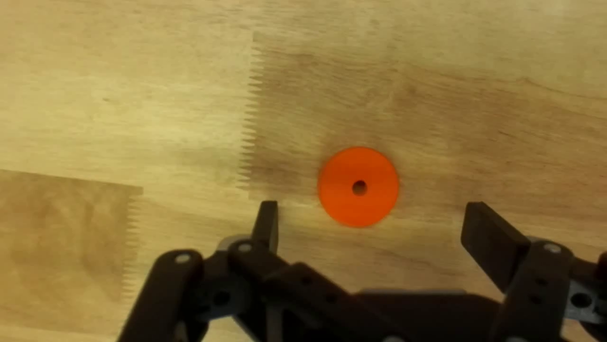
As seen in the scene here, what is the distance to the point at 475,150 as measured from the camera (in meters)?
0.17

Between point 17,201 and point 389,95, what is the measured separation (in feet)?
0.58

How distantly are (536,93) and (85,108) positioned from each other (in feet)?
0.69

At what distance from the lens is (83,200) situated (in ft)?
0.53

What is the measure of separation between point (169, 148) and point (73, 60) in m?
0.06

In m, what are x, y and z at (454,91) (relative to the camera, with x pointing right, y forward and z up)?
(0.070, 0.164, 0.038)

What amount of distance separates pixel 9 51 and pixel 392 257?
0.20 m

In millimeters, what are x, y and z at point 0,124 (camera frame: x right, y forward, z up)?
(-135, 155, 21)

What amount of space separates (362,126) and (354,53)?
0.03m

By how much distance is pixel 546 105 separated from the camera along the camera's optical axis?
167 millimetres

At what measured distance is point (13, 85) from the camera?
153 millimetres

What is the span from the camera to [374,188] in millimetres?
158

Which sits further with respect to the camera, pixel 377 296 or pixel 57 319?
pixel 57 319

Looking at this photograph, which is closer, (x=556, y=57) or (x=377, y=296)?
(x=377, y=296)

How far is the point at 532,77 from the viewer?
0.540 ft

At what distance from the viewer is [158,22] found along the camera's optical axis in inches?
6.02

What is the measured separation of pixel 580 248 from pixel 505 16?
0.12 m

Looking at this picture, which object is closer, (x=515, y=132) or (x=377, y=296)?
(x=377, y=296)

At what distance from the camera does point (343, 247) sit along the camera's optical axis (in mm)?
170

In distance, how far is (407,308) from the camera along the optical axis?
89 millimetres

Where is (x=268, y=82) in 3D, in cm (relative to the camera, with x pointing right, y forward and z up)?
(-1.7, 15.8, 4.1)
